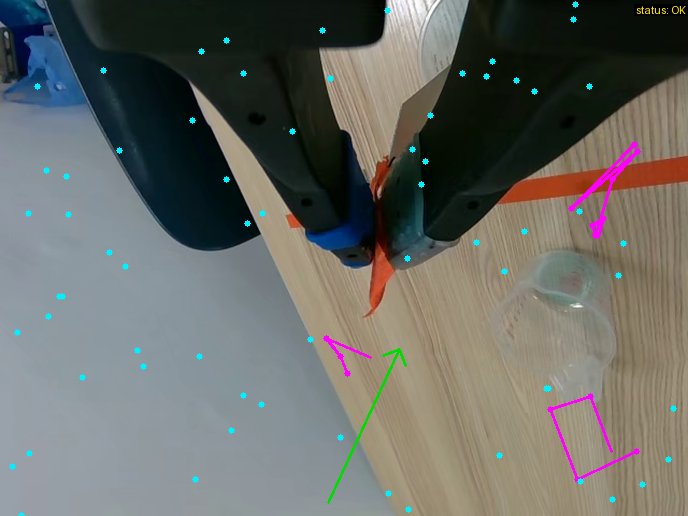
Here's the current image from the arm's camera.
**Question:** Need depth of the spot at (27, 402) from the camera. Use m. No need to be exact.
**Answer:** 0.86 m

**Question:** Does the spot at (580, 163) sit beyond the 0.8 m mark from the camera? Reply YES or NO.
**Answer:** NO

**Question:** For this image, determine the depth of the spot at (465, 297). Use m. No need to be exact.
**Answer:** 0.48 m

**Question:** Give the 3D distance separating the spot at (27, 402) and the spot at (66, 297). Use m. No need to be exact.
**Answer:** 0.29 m

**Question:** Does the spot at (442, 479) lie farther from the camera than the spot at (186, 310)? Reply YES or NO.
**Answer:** NO

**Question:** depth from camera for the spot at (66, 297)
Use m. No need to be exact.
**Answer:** 1.06 m

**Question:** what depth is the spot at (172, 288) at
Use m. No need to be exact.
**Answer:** 1.13 m

